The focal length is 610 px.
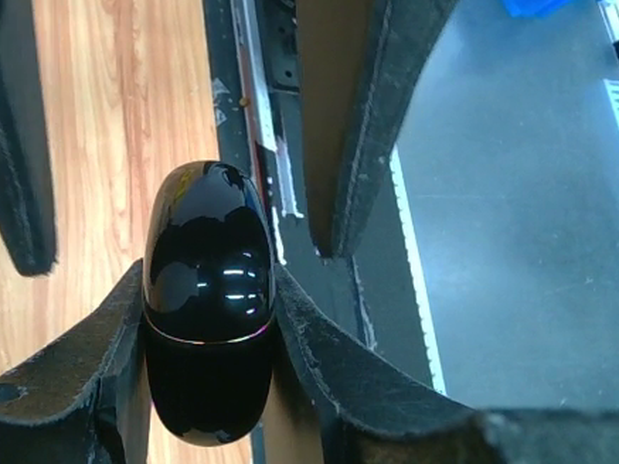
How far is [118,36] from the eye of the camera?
16.29 inches

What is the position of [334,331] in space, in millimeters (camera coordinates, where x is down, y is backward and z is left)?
(17, -106, -4)

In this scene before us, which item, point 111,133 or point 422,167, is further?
point 422,167

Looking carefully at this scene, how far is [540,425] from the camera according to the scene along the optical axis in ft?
0.122

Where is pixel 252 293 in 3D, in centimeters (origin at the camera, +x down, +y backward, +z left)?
(1.0, -9.8, 0.9)

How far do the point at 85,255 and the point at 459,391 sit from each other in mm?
300

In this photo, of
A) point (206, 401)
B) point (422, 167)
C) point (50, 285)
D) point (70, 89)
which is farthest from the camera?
point (422, 167)

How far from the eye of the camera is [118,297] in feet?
0.377

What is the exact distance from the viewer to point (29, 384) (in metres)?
0.075

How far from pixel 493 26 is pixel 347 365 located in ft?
2.122

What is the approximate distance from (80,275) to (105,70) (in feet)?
0.476

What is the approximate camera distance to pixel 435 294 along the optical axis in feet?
1.661

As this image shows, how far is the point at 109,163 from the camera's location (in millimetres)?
384

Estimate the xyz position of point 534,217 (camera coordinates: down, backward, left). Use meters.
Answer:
(-0.015, -0.603, -0.205)

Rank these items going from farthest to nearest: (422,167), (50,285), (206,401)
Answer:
(422,167), (50,285), (206,401)

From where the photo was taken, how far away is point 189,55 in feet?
1.453

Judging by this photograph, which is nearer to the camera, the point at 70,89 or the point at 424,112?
the point at 70,89

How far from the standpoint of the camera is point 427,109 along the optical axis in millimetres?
566

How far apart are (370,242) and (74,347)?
1.322ft

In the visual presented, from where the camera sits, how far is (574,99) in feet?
2.309

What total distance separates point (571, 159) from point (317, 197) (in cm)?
61.0

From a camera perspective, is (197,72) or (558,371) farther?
(558,371)

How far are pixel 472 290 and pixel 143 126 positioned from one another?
29.9 centimetres
